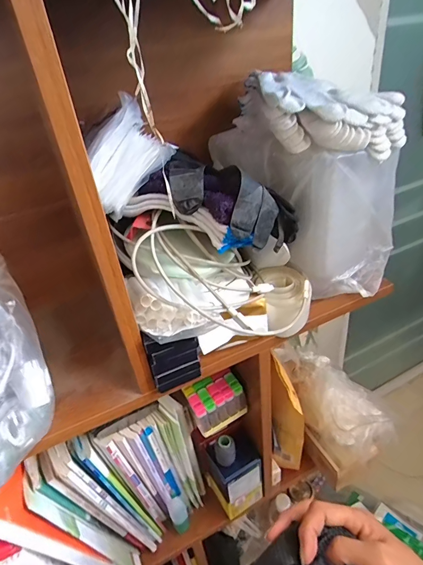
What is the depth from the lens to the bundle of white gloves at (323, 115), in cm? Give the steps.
Edges: (241, 107), (403, 122)
Actual span parallel to the image plane ≈ 19.2 cm
Span in pixels = √((403 - 241)² + (122 - 107)²) = 163 px
Focal length ≈ 350 px
Distance = focal length · actual span / span in pixels = 350 · 19.2 / 163 = 41.2 cm
